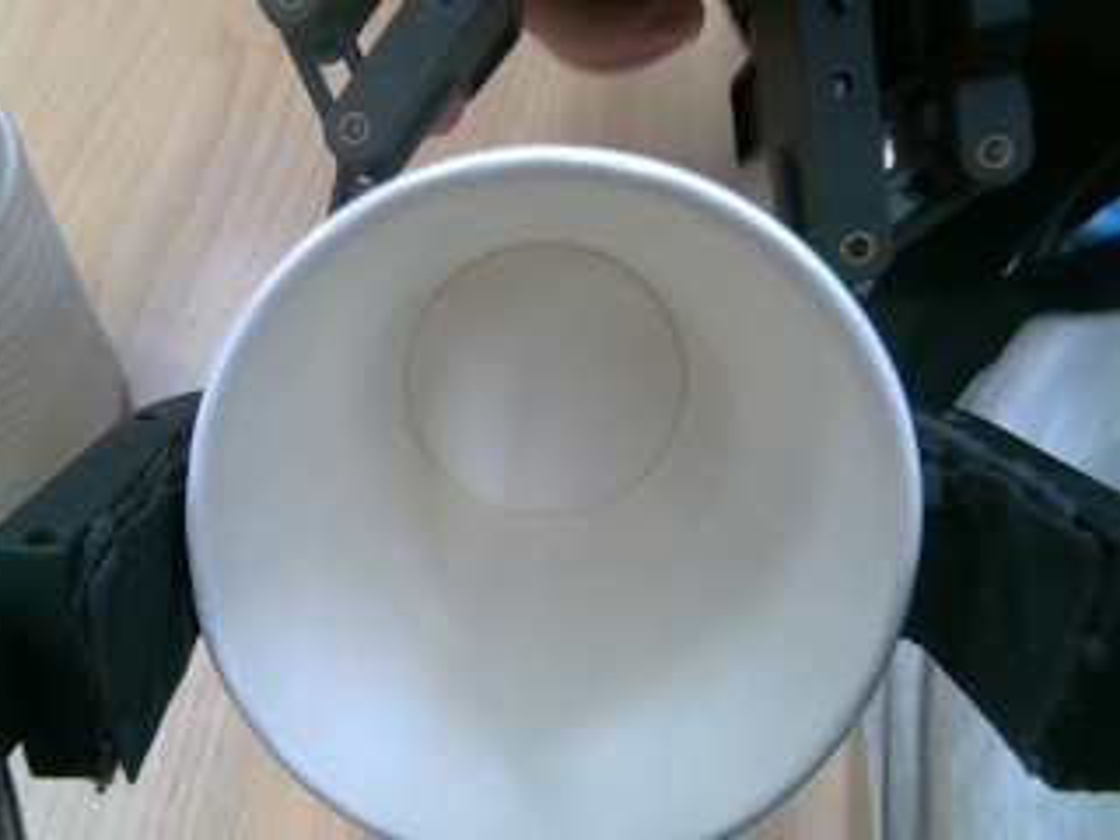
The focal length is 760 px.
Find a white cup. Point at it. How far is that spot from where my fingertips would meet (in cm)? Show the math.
Where the fingertips would meet: pixel (529, 433), depth ≈ 11.2 cm
White cup: pixel (558, 467), depth ≈ 13.8 cm
Ahead = object depth − fingertip depth = 13.8 − 11.2 = 2.6 cm
Right of the fingertips ≈ 0.8 cm
Down from the fingertips ≈ 0.7 cm
Straight-line distance = √(ahead² + right² + down²) = √(2.6² + 0.8² + 0.7²) = 2.8 cm
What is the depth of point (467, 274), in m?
0.126
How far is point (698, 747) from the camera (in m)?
0.083
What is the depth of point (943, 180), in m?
0.114
